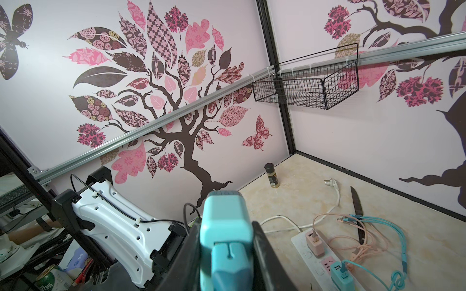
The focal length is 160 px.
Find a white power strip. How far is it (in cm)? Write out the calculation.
Position in the image: (319, 264)
Endpoints: (309, 268), (333, 252)
Span in the image = sqrt((333 - 309)^2 + (268 - 252)^2) = 29 px
Real span: about 7.6 cm
Distance from the camera = focal length * real span / span in the image = 160 * 7.6 / 29 = 41.9 cm
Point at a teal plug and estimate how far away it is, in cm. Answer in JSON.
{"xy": [342, 278], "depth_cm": 34.4}
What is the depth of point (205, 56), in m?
0.673
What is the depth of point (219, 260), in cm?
6.9
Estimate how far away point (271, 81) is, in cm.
72.6
